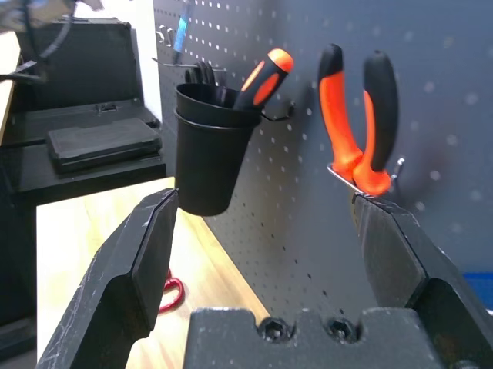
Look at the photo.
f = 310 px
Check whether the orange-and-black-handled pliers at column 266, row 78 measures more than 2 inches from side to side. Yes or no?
No
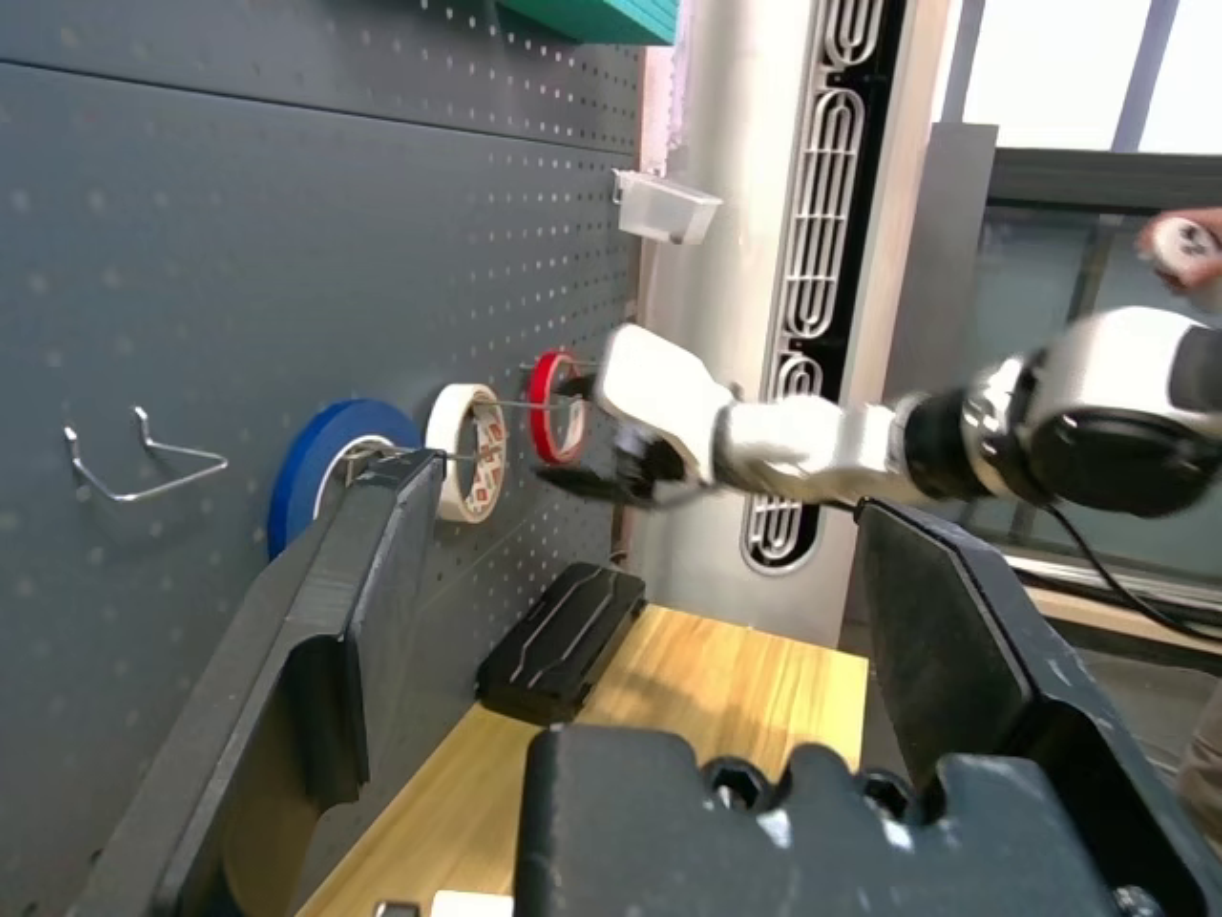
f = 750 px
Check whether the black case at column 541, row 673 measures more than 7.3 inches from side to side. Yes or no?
No
